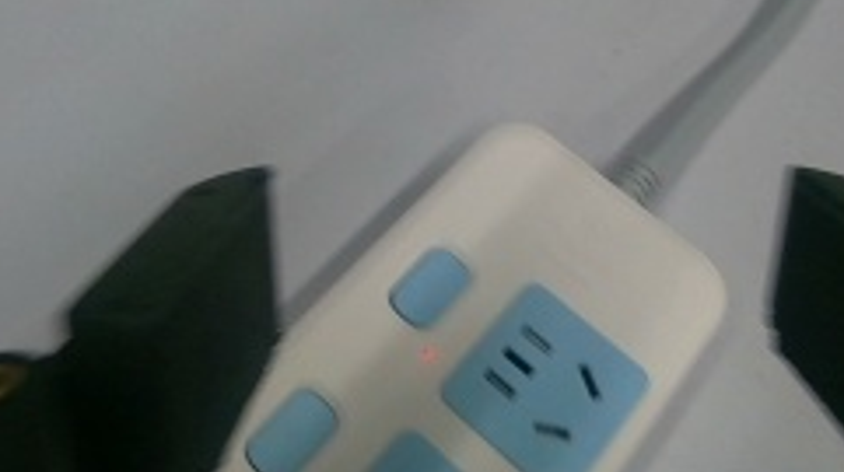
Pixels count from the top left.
Q: Depth to the power strip at pixel <481, 368>, please. Reply in plain English.
A: 16.0 cm from the camera.
Q: What's the grasp width for the blue switch button at pixel <295, 431>? Reply in plain English.
A: I'd put it at 1.1 cm.
Q: How far from the camera would you say the blue switch button at pixel <295, 431> is? Reply in plain English.
A: It's about 15.1 cm away.
